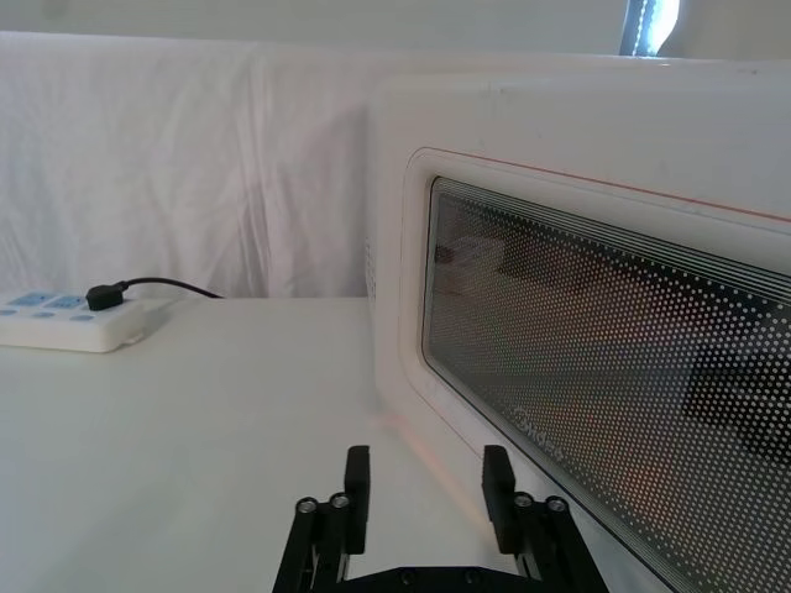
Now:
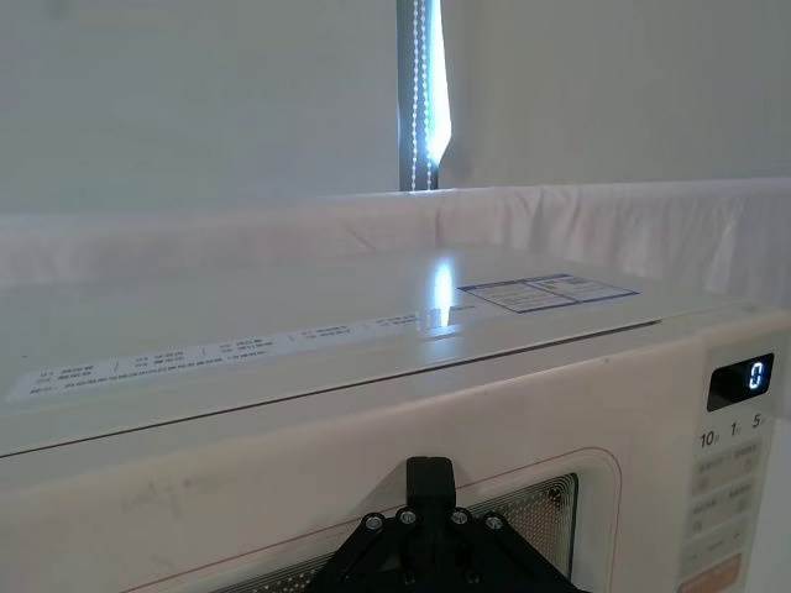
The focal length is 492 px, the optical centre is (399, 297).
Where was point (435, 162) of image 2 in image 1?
[655, 49]
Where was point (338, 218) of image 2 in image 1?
[581, 70]
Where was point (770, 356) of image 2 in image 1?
out of view
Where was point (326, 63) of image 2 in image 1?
out of view
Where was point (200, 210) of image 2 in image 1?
[486, 52]
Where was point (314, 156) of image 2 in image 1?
[549, 36]
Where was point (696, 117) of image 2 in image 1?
out of view
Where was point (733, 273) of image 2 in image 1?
out of view
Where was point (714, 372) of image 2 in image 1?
out of view
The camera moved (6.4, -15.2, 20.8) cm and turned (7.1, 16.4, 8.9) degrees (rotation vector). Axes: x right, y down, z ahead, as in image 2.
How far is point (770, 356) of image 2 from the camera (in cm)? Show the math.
Match in image 1: out of view, so can't triangulate
Estimated depth ≈ 26.3 cm
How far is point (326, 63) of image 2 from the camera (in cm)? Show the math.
Match in image 1: out of view, so can't triangulate
Estimated depth ≈ 68.1 cm
